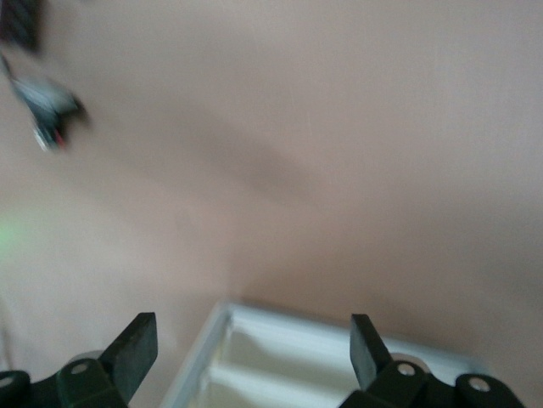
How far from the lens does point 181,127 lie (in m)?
0.32

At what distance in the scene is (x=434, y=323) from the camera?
0.33 m

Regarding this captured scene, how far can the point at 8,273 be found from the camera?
0.47 metres

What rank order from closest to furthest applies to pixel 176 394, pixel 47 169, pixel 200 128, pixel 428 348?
pixel 176 394, pixel 200 128, pixel 428 348, pixel 47 169

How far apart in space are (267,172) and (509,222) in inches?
8.57

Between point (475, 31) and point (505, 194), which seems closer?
point (475, 31)

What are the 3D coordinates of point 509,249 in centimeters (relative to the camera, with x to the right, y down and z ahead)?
(20.9, 3.7, 28.9)

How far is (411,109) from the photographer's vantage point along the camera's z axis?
26.9 cm

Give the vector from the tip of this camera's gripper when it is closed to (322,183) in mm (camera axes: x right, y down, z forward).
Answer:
(56, -85, 145)

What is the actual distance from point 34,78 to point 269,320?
1.182 ft

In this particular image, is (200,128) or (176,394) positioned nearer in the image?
(176,394)

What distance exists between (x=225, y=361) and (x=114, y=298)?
19.0cm

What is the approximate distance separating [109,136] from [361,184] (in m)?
0.26

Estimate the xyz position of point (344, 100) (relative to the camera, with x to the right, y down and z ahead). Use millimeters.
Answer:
(60, -91, 279)

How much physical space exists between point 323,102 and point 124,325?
0.39m

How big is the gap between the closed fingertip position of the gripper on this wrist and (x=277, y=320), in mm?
211

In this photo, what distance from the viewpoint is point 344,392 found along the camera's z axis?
350 mm

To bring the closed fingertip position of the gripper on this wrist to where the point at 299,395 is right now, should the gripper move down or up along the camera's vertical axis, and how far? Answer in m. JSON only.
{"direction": "down", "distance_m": 0.106}

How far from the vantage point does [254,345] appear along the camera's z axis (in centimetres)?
36.0

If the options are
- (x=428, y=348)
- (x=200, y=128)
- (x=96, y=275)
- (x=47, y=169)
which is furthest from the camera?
(x=96, y=275)

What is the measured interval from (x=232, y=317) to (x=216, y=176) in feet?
0.51

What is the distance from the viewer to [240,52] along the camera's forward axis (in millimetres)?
285

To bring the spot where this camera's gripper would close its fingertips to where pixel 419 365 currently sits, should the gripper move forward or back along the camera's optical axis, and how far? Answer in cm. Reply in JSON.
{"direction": "back", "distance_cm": 5.8}

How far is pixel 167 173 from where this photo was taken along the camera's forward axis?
346mm

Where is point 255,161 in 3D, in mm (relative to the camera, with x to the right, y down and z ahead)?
(-18, -45, 317)

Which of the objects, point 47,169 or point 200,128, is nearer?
point 200,128

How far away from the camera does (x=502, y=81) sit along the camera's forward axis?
9.71 inches
